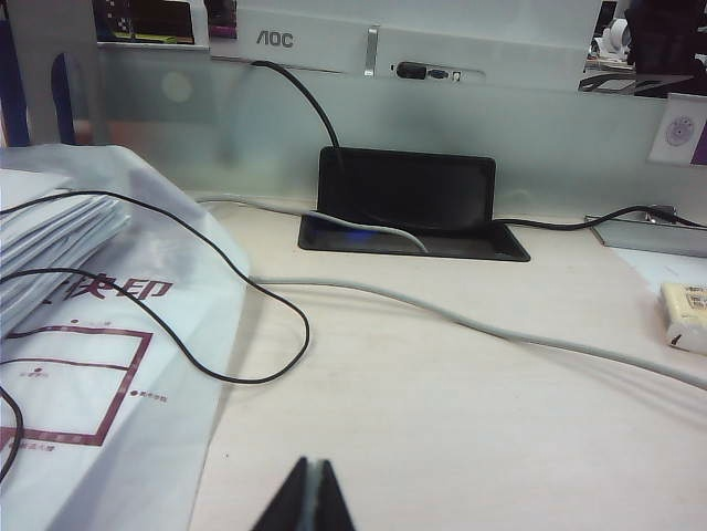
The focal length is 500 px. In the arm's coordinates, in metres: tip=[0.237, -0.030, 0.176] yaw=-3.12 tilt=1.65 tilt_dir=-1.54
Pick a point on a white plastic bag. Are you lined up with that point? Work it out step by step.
White plastic bag: pixel (101, 333)
Where the gripper would land if lowered vertically: below the picture
Offset right in the picture ≈ -0.167 m
Offset up in the picture ≈ 0.221 m
Picture right, in the arm's axes = (cos(yaw), sin(yaw)) = (cos(-3.12), sin(-3.12)) = (-1.000, -0.022)
Picture up, in the arm's axes = (-sin(yaw), cos(yaw)) = (0.022, -1.000)
Move = offset right * picture right + offset up * picture up = -0.167 * (-1.000, -0.022) + 0.221 * (0.022, -1.000) = (0.172, -0.217) m
Goal = tip + move = (0.237, -0.030) + (0.172, -0.217) = (0.409, -0.247) m
Length of the move = sqrt(0.172^2 + (-0.217)^2) = 0.277 m
Lined up (within 0.02 m)? 0.277 >= 0.02, so no
